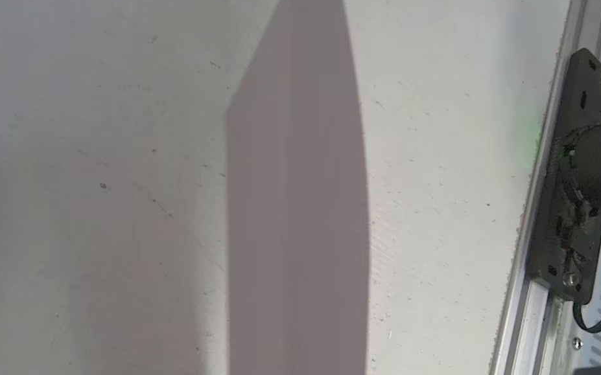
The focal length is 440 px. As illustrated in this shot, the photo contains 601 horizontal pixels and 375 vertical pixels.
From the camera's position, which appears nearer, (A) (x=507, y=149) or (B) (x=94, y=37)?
(B) (x=94, y=37)

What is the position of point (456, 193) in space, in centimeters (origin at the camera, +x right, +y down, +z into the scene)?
(10.5, 0.6, 30.1)

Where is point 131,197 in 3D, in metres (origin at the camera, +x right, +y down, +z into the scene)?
(-0.078, 0.005, 0.201)

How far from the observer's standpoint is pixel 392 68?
29.3 cm

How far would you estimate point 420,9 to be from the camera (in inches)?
12.33

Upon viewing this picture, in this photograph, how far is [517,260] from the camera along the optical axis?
12.36 inches

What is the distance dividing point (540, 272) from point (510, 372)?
2.74 inches

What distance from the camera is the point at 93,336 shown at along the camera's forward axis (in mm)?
180

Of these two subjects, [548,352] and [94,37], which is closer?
[94,37]

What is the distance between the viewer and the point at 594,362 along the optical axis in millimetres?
333

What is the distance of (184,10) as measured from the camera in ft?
0.763

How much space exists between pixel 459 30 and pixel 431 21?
26 millimetres

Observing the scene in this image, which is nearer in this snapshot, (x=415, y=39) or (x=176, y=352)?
(x=176, y=352)

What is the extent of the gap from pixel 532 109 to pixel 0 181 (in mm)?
351

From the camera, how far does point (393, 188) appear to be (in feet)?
0.907

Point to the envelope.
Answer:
(295, 270)

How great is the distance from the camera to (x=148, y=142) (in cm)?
21.0

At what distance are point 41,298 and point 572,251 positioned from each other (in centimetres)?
34.4
